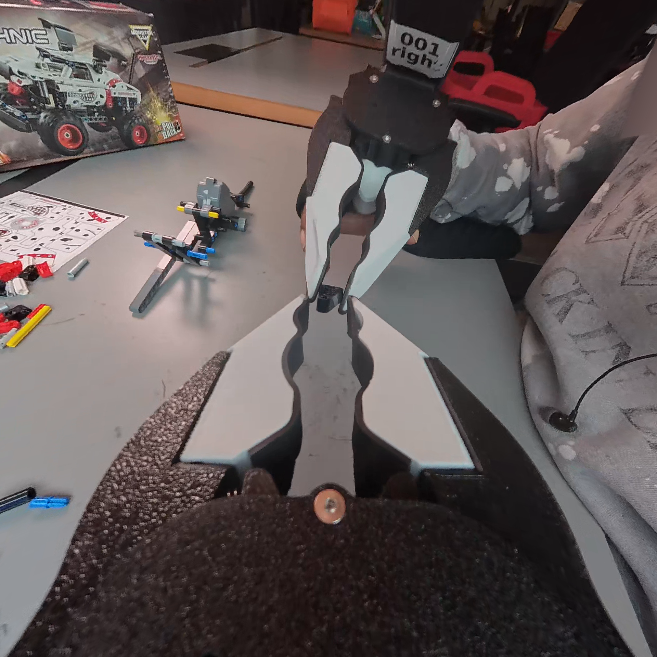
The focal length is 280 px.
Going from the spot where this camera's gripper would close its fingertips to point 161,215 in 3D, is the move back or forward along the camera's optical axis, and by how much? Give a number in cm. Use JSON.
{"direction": "forward", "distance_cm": 17.7}

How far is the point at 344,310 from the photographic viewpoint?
0.175 metres

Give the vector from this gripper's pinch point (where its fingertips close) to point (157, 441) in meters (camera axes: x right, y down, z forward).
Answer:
(-0.041, 0.042, -0.086)

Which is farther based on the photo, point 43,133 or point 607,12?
point 607,12

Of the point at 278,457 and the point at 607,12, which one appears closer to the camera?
the point at 278,457

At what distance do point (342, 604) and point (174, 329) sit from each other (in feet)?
0.769

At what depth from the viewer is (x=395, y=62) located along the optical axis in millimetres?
175

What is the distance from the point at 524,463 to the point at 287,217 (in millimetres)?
359

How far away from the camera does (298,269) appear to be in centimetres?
29.9

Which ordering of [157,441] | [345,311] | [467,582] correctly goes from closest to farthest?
[467,582] → [157,441] → [345,311]

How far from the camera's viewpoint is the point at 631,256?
0.195 m

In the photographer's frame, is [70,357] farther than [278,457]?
Yes

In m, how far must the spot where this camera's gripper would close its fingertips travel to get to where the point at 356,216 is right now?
0.114

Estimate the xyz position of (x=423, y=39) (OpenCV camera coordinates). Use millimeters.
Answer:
(52, -159, 152)

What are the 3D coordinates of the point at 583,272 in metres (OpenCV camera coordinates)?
(0.206, -0.045, 0.222)

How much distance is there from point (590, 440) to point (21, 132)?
64.1cm

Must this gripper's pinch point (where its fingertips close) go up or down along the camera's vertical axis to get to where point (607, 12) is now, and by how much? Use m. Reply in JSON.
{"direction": "up", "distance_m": 0.840}

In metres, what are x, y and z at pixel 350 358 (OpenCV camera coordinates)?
(0.019, 0.025, 0.234)

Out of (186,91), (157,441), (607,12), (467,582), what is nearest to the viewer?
(467,582)

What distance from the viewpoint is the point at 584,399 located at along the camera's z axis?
191mm

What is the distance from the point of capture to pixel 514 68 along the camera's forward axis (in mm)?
3220

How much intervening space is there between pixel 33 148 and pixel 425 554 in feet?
1.827

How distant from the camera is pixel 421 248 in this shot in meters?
0.335

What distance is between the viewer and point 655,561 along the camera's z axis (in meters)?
0.154

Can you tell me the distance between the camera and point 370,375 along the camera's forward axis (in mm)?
94

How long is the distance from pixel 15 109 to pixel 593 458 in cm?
64.2

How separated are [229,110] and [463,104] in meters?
0.588
